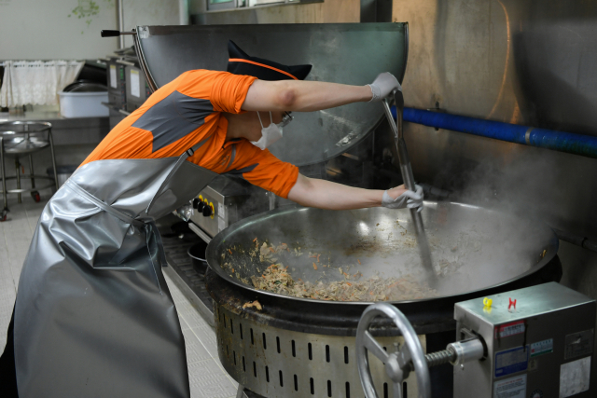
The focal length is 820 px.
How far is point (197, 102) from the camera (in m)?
2.60
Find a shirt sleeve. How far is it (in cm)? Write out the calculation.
Location: (217, 89)
Edge pixels: (179, 82), (245, 94)
Span in pixels = √((245 - 179)² + (94 - 82)²) = 67 px
Actual span ≈ 21.0 cm
Distance = focal length · actual span / span in pixels = 820 · 21.0 / 67 = 257.0 cm
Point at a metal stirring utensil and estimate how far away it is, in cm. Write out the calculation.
Location: (409, 180)
Edge pixels: (395, 92), (432, 282)
Span in pixels = √((432 - 395)² + (282 - 92)²) = 194 px
Actual span ≈ 68.1 cm
Distance = focal length · actual span / span in pixels = 820 · 68.1 / 194 = 287.8 cm
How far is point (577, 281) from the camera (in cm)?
295.1
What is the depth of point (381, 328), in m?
2.28
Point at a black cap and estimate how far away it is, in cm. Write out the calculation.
Location: (262, 66)
Edge pixels: (229, 59), (306, 76)
Span in pixels = √((306 - 229)² + (76 - 59)²) = 79 px
Actual span ≈ 25.4 cm
Distance = focal length · actual span / span in pixels = 820 · 25.4 / 79 = 263.6 cm
